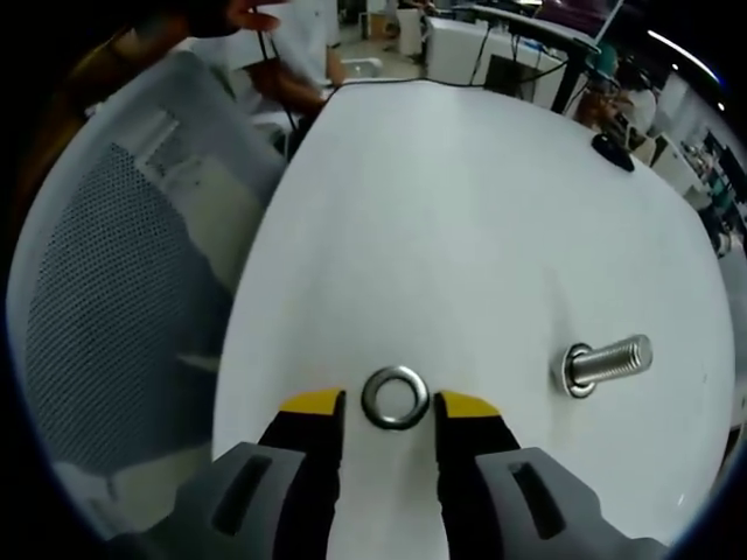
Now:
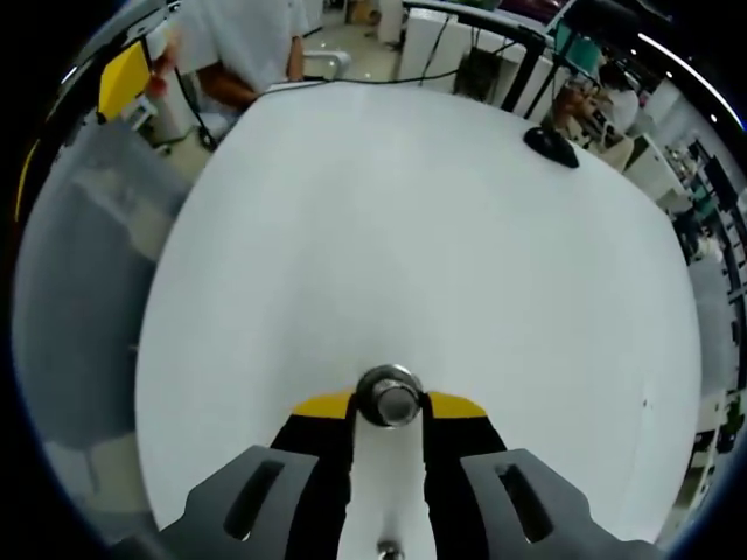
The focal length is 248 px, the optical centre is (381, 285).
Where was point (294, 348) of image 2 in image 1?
[490, 341]
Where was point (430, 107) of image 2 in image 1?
[516, 112]
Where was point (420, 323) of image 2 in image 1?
[584, 307]
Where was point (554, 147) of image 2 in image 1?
[616, 152]
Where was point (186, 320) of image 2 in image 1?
[319, 319]
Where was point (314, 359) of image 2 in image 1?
[512, 351]
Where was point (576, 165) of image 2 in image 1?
[631, 168]
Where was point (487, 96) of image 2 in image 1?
hidden
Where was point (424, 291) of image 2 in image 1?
[580, 277]
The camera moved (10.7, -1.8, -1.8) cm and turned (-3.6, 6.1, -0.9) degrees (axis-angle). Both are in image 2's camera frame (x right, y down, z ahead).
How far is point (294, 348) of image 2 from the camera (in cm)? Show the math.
In image 1: (490, 341)
Lens distortion: too large to triangulate
Depth by eye ≈ 15.6 cm
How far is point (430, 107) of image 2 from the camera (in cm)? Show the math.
In image 1: (516, 112)
Lens distortion: too large to triangulate
Depth by eye ≈ 27.9 cm
